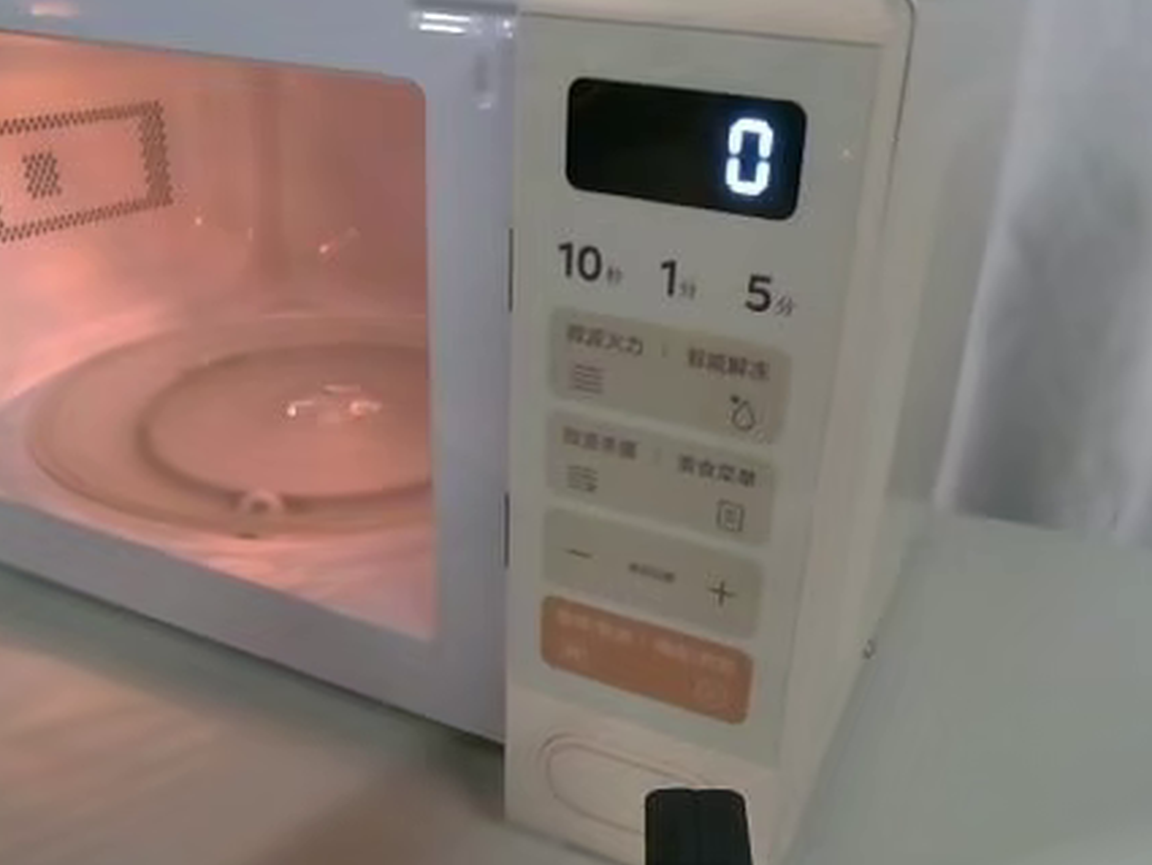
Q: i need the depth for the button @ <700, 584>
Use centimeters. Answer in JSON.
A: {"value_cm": 27.4}
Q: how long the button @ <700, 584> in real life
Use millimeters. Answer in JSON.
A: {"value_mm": 60}
